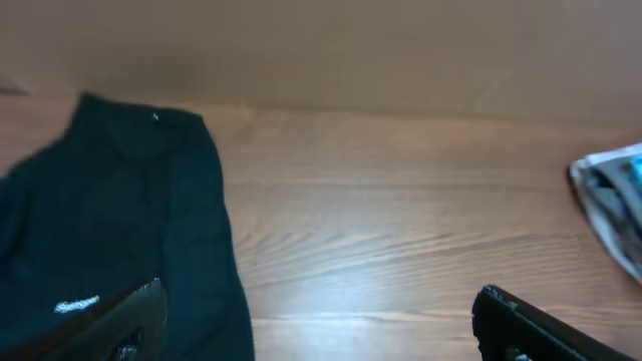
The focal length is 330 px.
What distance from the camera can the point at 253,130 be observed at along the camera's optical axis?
59.3 cm

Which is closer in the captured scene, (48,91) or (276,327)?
(276,327)

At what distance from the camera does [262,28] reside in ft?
1.489

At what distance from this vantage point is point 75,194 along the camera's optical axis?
0.477 metres

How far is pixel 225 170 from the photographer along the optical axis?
0.551m

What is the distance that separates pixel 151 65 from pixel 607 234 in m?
0.823

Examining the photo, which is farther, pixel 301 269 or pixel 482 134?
pixel 482 134

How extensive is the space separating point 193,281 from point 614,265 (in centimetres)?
70.0

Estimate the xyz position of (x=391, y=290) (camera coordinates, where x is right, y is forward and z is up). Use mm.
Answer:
(105, 498, -166)

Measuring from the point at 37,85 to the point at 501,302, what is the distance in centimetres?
72.5

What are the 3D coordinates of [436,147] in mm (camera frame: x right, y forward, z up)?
(220, 629, 65)

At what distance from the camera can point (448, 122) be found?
660 millimetres

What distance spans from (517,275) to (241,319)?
17.42 inches

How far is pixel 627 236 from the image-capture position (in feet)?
1.782

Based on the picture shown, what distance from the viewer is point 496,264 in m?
0.537

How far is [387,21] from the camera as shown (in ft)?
1.482

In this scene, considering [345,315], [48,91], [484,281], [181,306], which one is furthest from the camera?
[48,91]

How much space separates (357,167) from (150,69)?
37.8cm

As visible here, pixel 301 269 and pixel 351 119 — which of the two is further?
pixel 351 119

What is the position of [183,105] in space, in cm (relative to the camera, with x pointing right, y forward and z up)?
(-25.7, 59.7, 14.0)

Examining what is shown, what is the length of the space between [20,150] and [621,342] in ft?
3.276

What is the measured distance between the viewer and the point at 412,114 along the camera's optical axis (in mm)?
657

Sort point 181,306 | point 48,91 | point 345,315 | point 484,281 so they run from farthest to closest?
point 48,91, point 484,281, point 345,315, point 181,306
